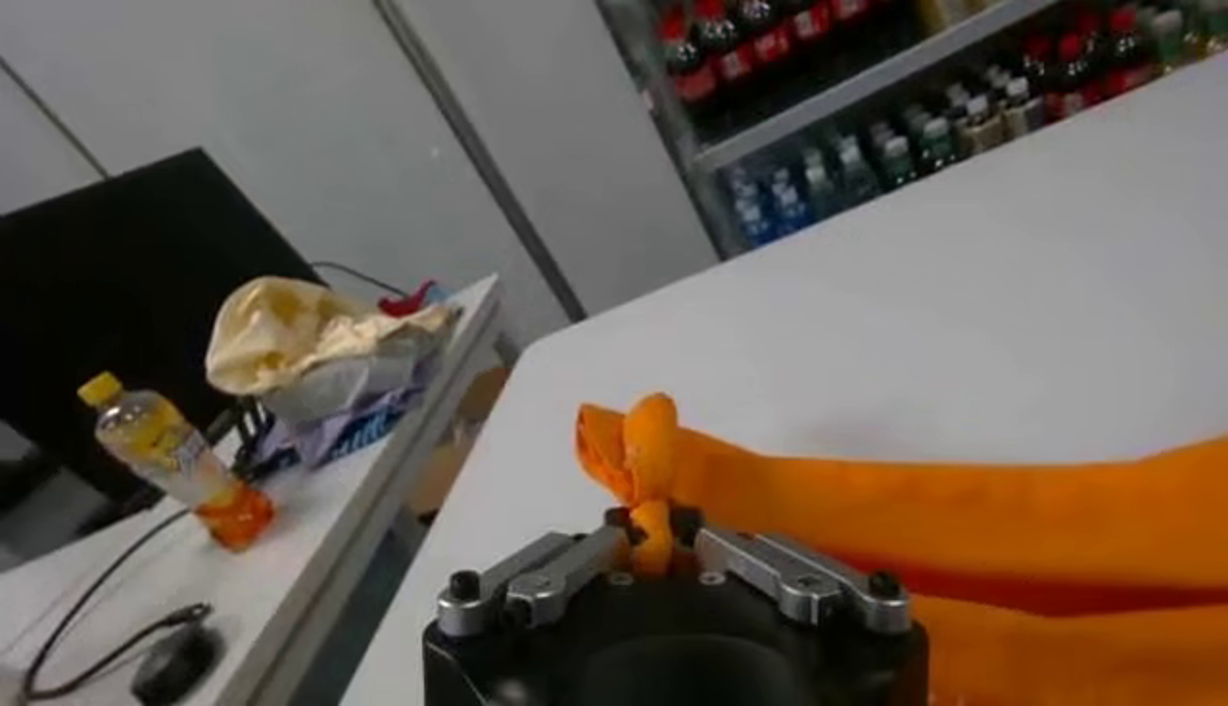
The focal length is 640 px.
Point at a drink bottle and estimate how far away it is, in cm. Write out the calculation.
Pixel: (175, 461)
Edges: (152, 483), (197, 429)
Size in the image = √((197 - 152)² + (483 - 429)²) = 70 px
Actual size ≈ 7.0 cm
Depth = focal length · actual size / size in the image = 640 · 7.0 / 70 = 64.0 cm
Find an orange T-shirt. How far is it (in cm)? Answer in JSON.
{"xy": [921, 528], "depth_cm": 26.2}
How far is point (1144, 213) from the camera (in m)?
0.381
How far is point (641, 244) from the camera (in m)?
2.022
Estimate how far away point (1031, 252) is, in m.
0.406
